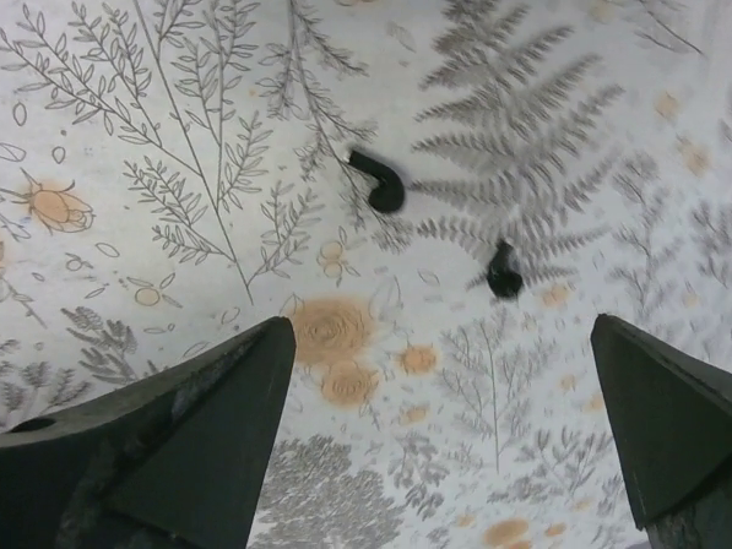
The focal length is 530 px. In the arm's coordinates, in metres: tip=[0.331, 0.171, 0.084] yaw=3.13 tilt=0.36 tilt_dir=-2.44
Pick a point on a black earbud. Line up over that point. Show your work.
Black earbud: pixel (388, 194)
Spot straight below the gripper: (388, 190)
Gap right in the picture ≈ -0.001 m
Gap up in the picture ≈ -0.001 m
Picture right, in the arm's axes = (cos(yaw), sin(yaw)) = (cos(3.13), sin(3.13)) = (-1.000, 0.012)
Picture up, in the arm's axes = (-sin(yaw), cos(yaw)) = (-0.012, -1.000)
Move = gap right × picture right + gap up × picture up = -0.001 × (-1.000, 0.012) + (-0.001) × (-0.012, -1.000) = (0.001, 0.001) m
New position = tip + move = (0.331, 0.171) + (0.001, 0.001) = (0.332, 0.172) m
Length of the move = √(0.001² + 0.001²) = 0.001 m
Already lined up (within 0.02 m)? 0.001 < 0.02, so yes
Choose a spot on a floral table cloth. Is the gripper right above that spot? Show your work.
Floral table cloth: pixel (633, 117)
Spot straight below the gripper: (388, 190)
Gap right in the picture ≈ 0.112 m
Gap up in the picture ≈ 0.014 m
Picture right, in the arm's axes = (cos(yaw), sin(yaw)) = (cos(3.13), sin(3.13)) = (-1.000, 0.012)
Picture up, in the arm's axes = (-sin(yaw), cos(yaw)) = (-0.012, -1.000)
Move = gap right × picture right + gap up × picture up = 0.112 × (-1.000, 0.012) + 0.014 × (-0.012, -1.000) = (-0.112, -0.013) m
New position = tip + move = (0.331, 0.171) + (-0.112, -0.013) = (0.219, 0.158) m
Length of the move = √((-0.112)² + (-0.013)²) = 0.113 m
Lined up (within 0.02 m)? 0.113 ≥ 0.02, so no
